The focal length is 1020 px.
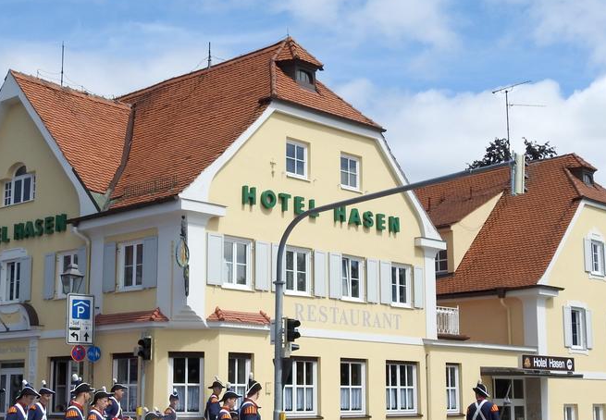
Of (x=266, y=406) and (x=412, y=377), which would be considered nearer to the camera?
(x=266, y=406)

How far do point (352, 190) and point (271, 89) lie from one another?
409 centimetres

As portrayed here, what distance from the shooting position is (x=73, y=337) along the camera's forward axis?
24.4 m

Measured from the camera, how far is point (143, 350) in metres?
24.6

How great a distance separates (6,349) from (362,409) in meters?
10.6

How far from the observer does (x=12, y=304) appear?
3010 centimetres

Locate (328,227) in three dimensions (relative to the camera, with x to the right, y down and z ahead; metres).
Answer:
(0.75, 0.49, 29.57)

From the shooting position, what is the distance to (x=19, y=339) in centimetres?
2942

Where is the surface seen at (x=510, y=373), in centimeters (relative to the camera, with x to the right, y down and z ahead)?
(667, 526, 3313)

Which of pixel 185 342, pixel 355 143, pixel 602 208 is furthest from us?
pixel 602 208

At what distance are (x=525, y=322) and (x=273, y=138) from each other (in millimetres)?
12307

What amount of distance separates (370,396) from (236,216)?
6749mm

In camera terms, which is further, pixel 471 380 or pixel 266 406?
pixel 471 380

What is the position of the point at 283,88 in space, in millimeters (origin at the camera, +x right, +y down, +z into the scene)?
(-563, -3515, 29571)

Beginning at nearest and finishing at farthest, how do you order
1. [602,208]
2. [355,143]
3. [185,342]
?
[185,342] < [355,143] < [602,208]

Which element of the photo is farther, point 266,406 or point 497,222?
point 497,222

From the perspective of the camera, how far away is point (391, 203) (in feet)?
105

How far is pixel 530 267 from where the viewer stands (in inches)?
1418

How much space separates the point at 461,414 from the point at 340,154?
29.4ft

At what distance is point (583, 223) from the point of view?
38.3 meters

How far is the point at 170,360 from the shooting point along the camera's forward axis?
1004 inches

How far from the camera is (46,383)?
28174 mm

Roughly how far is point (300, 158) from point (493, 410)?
1366 centimetres
